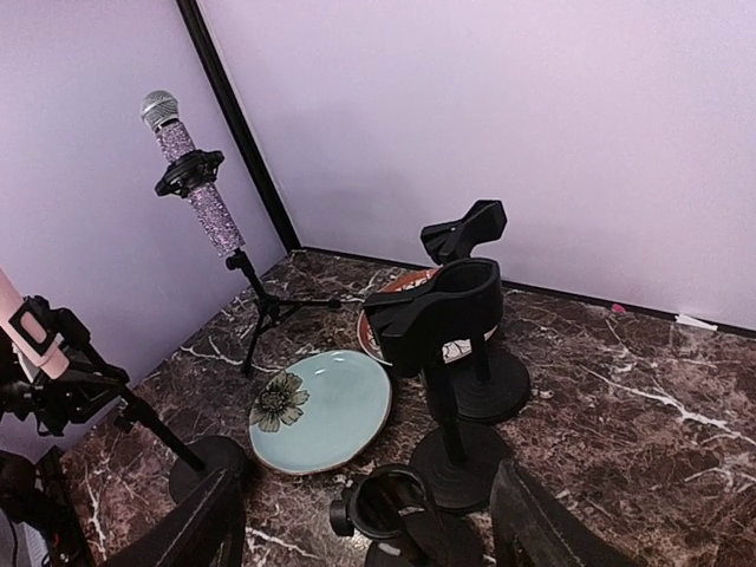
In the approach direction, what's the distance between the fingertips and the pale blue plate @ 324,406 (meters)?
0.331 m or so.
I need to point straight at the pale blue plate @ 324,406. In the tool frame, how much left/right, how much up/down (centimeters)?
Go 5.8 cm to the left and 27.8 cm down.
